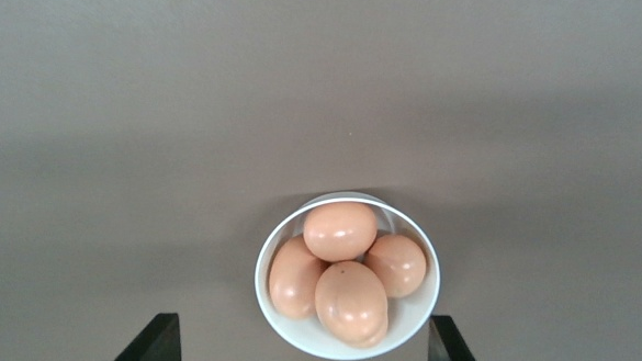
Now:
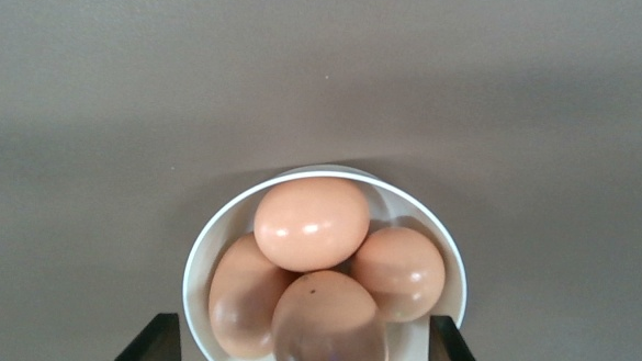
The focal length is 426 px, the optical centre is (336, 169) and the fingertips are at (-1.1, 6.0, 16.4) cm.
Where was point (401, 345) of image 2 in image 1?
[396, 313]
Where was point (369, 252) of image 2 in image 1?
[376, 250]
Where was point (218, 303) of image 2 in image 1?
[277, 281]
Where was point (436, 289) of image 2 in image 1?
[419, 276]
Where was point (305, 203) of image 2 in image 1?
[336, 218]
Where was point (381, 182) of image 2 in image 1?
[386, 205]
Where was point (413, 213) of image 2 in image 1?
[407, 227]
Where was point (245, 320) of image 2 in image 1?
[295, 292]
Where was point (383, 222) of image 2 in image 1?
[386, 231]
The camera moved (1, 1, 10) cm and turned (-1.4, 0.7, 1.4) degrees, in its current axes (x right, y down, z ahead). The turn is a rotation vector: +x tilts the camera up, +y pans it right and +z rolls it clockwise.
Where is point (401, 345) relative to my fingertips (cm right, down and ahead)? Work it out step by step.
Same point in image 1: (396, 313)
Lens distortion: small
With the camera's turn undone = (396, 313) rotated by (1.4, -0.7, -1.4) degrees = (394, 300)
Disparity in y = 300 - 345 = -45 px
Pixels from centre = 300 - 169 = 131 px
Depth = (focal length · move down - pixels from centre · move ahead) / disparity = (426 · 1 - 131 · 10) / (-45) = (426 - 1310) / (-45) = -884 / (-45) = 19.6 cm
Right of the camera = (x - centre x) · depth / focal length = (401 - 336) · 19.6 / 426 = 3.0 cm
Down from the camera = (y - centre y) · depth / focal length = (345 - 169) · 19.6 / 426 = 8.1 cm
Offset = (right, down, depth) - fingertips = (3.0, 8.1, 19.6) - (-1.1, 6.0, 16.4) = (4.1, 2.1, 3.2) cm
Is that point where the fingertips would close? no
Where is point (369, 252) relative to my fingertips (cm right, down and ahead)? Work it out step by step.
Same point in image 1: (376, 250)
Lens distortion: small, but the shift is too small to rely on once the turn is undone
Estimated depth ≈ 18.7 cm
Right of the camera = (x - centre x) · depth / focal length = (369 - 336) · 18.7 / 426 = 1.4 cm
Down from the camera = (y - centre y) · depth / focal length = (252 - 169) · 18.7 / 426 = 3.6 cm
Offset = (right, down, depth) - fingertips = (1.4, 3.6, 18.7) - (-1.1, 6.0, 16.4) = (2.5, -2.4, 2.3) cm
Is that point where the fingertips would close? no
